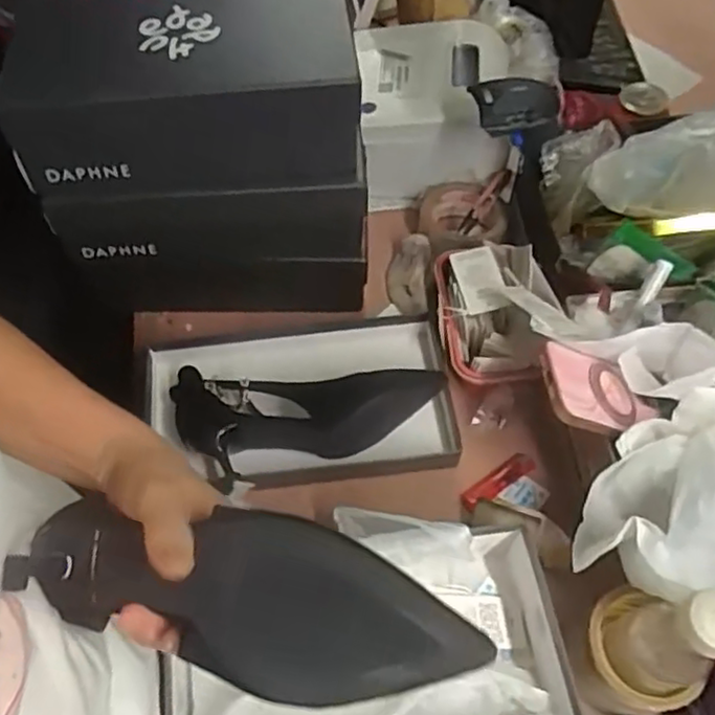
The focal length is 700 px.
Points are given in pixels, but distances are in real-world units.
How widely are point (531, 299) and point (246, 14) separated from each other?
356 millimetres

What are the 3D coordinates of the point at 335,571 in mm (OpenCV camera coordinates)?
(-10, 96, 312)

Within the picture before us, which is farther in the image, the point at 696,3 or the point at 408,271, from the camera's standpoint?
the point at 696,3

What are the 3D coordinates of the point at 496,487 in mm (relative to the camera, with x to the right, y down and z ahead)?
(132, 124, 671)

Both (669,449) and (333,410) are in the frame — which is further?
(333,410)

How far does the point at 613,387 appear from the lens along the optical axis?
1.959 ft

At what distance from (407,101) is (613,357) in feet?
1.215

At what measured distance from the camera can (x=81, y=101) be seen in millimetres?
567

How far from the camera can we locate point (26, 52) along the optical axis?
0.575 m

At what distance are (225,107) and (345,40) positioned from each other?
0.113 meters

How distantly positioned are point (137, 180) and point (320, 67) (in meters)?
0.189

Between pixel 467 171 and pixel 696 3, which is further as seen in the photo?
pixel 696 3

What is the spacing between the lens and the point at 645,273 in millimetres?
672

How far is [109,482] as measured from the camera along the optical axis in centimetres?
39.1

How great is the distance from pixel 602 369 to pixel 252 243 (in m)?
0.347

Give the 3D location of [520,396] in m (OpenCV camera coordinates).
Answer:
(0.163, 0.039, 0.709)

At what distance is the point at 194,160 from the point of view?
0.614m

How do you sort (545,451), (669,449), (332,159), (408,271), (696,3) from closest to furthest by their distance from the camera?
(669,449), (332,159), (545,451), (408,271), (696,3)

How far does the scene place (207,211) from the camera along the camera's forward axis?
0.654 m

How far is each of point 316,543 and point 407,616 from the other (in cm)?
5.2

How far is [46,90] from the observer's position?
22.20 inches

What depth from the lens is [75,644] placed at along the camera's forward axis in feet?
1.204

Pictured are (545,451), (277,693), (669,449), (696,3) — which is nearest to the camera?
(277,693)
